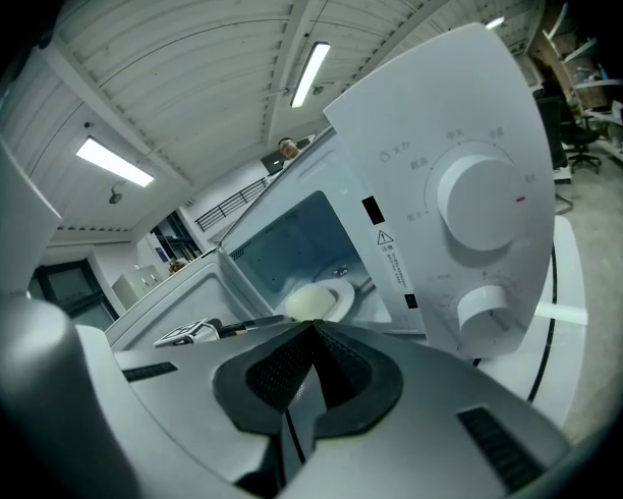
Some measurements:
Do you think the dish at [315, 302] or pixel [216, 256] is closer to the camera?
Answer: the dish at [315, 302]
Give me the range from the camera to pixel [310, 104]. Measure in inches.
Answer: 103.5 in
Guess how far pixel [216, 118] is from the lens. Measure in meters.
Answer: 1.676 m
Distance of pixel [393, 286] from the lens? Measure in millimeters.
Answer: 140 mm
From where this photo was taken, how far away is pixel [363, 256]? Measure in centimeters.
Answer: 14.0 cm
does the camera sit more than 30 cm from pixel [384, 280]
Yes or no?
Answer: no
